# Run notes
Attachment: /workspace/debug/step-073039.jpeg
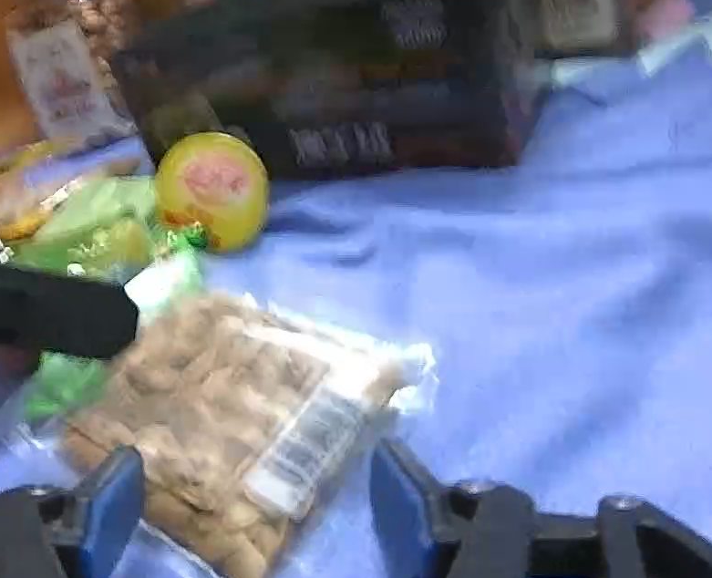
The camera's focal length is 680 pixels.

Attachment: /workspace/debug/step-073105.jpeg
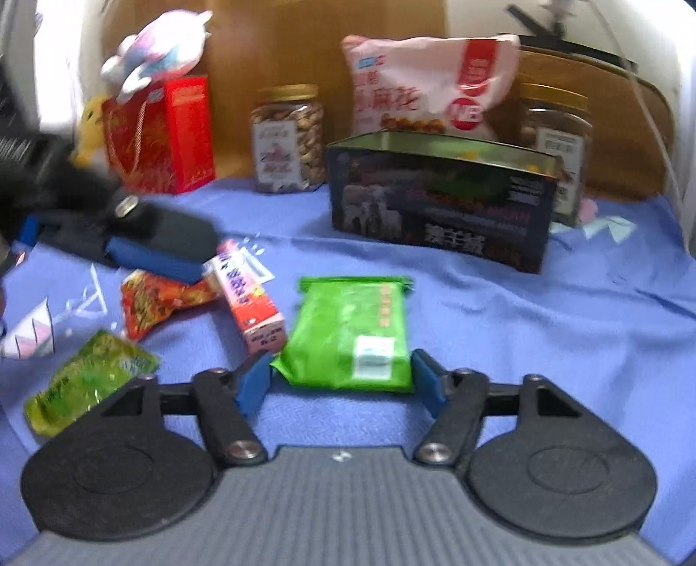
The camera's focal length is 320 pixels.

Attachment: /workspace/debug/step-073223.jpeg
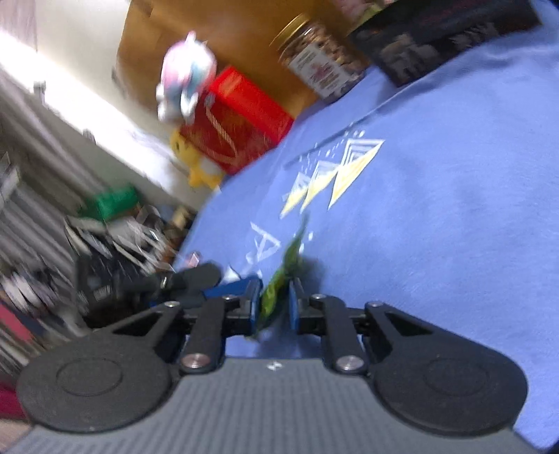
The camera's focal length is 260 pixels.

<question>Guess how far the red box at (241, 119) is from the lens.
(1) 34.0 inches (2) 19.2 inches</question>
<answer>2</answer>
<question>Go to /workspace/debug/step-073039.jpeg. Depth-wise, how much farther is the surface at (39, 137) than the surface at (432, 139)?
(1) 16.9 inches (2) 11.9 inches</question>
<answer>2</answer>
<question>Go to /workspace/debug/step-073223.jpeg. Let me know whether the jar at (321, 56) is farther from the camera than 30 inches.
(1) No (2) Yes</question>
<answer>1</answer>
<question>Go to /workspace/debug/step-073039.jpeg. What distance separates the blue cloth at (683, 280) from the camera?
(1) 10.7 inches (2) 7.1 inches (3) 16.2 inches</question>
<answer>2</answer>
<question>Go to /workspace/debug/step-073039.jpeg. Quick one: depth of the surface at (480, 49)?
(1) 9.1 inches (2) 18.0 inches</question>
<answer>1</answer>
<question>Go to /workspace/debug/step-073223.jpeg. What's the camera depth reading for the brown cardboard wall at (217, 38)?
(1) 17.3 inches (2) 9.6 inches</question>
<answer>1</answer>
